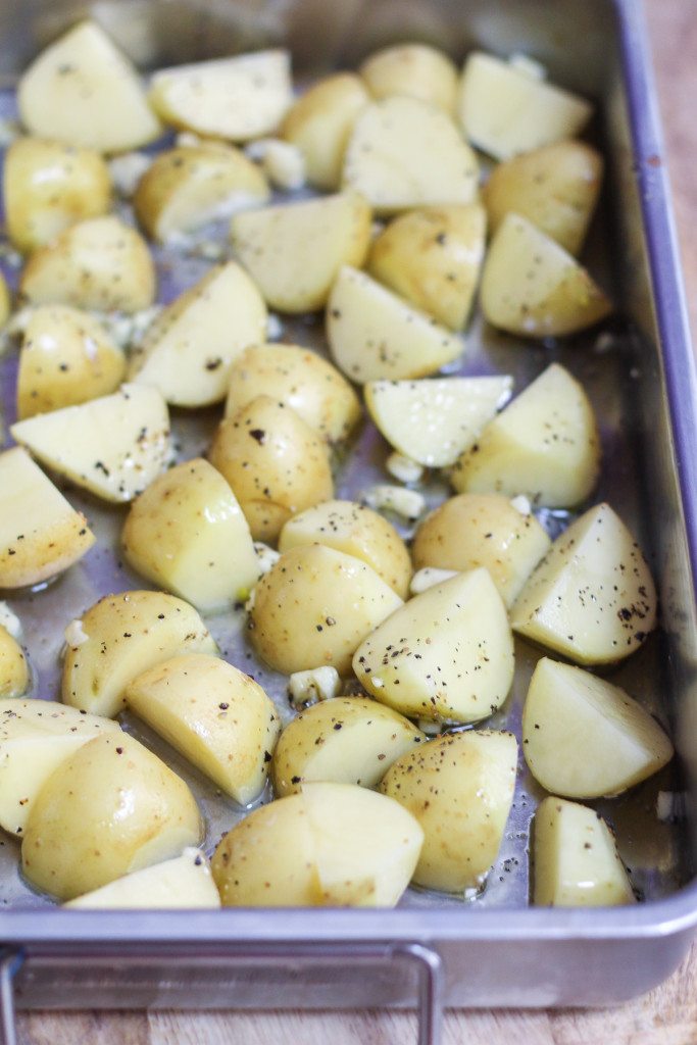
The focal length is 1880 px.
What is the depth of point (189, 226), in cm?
62.6
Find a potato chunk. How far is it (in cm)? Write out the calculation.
Position in the image: (458, 802)
Endpoints: (447, 890), (464, 734)
Apparent size = √((464 - 447)² + (890 - 734)²) = 157 px
Physical size ≈ 3.8 cm
Distance from the camera = focal length · physical size / apparent size = 1880 · 3.8 / 157 = 45.5 cm
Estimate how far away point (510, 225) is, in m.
0.596
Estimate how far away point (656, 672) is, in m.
0.510
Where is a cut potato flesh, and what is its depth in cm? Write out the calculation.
Position in the image: (589, 594)
Endpoints: (563, 654), (619, 518)
Apparent size = √((619 - 563)² + (654 - 518)²) = 147 px
Physical size ≈ 4.0 cm
Distance from the camera = focal length · physical size / apparent size = 1880 · 4.0 / 147 = 51.2 cm
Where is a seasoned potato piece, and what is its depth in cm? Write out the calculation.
Position in the image: (105, 818)
Endpoints: (22, 866), (177, 777)
Apparent size = √((177 - 22)² + (866 - 777)²) = 179 px
Physical size ≈ 4.3 cm
Distance from the camera = focal length · physical size / apparent size = 1880 · 4.3 / 179 = 45.2 cm
